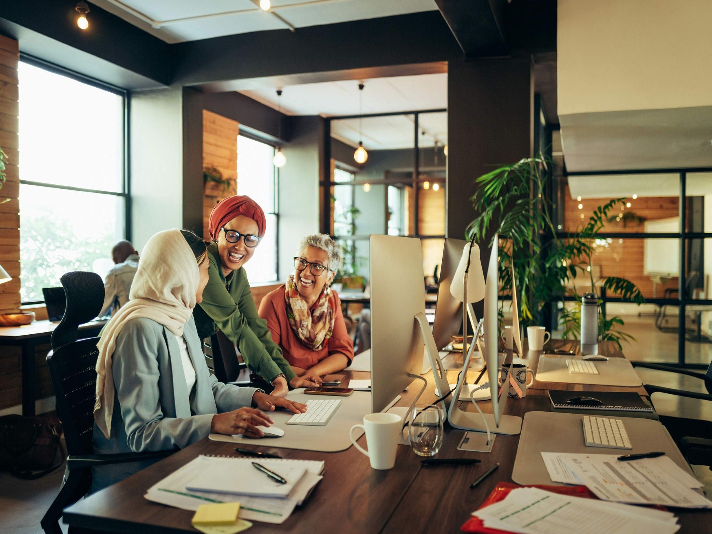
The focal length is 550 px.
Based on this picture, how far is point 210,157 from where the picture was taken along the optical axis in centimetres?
653

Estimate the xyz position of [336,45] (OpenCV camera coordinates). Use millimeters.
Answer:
(-174, -1955, 4845)

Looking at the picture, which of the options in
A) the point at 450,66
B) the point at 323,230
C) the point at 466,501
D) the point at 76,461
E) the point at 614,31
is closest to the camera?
the point at 466,501

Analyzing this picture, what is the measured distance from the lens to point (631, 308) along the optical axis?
6139mm

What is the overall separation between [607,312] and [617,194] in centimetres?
156

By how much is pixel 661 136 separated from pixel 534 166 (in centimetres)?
134

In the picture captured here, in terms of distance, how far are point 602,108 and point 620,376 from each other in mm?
2204

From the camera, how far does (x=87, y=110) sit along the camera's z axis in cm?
519

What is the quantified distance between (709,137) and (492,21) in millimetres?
2326

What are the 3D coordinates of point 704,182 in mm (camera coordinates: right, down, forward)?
(3991, -972, 6100)

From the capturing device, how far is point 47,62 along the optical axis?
15.5 feet

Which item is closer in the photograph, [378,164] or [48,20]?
[48,20]

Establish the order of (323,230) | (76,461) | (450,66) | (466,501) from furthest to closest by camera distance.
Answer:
(323,230) > (450,66) > (76,461) > (466,501)

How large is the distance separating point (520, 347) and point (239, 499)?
5.68 ft

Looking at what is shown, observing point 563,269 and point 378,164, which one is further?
point 378,164

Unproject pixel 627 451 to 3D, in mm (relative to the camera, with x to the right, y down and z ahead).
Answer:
(699, 475, 1374)

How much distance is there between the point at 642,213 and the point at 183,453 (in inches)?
245

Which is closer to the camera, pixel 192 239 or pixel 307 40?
pixel 192 239

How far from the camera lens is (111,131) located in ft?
18.0

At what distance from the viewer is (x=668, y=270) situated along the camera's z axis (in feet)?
20.2

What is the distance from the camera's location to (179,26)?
16.1ft

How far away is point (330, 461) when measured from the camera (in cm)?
134

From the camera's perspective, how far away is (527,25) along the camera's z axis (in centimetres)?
431
